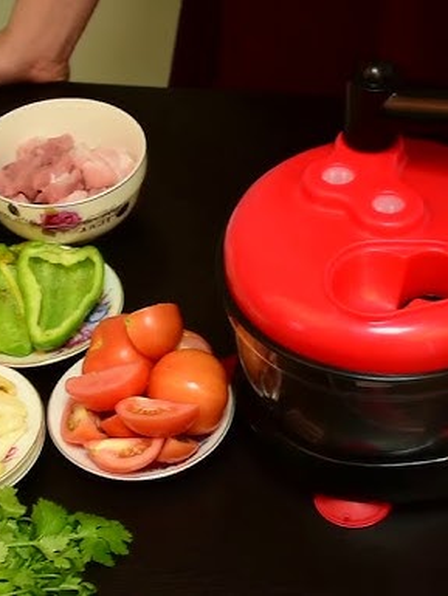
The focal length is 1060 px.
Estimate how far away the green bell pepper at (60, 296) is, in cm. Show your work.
Opposite edges: (48, 242), (48, 351)
Physical size ≈ 9.5 cm
Apparent size = 351 − 242 = 109 px
Depth = focal length × physical size ÷ apparent size = 1060 × 9.5 ÷ 109 = 92.4 cm
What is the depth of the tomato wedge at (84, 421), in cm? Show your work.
Opposite edges: (61, 436), (107, 436)
Physical size ≈ 3.5 cm
Apparent size = 107 − 61 = 46 px
Depth = focal length × physical size ÷ apparent size = 1060 × 3.5 ÷ 46 = 80.7 cm
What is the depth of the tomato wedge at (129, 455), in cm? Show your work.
Opposite edges: (85, 449), (161, 449)
Physical size ≈ 5.8 cm
Apparent size = 161 − 85 = 76 px
Depth = focal length × physical size ÷ apparent size = 1060 × 5.8 ÷ 76 = 80.9 cm
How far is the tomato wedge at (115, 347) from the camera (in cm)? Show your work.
Opposite edges: (82, 371), (147, 359)
Physical size ≈ 5.2 cm
Apparent size = √((147 − 82)² + (371 − 359)²) = 66 px
Depth = focal length × physical size ÷ apparent size = 1060 × 5.2 ÷ 66 = 83.5 cm
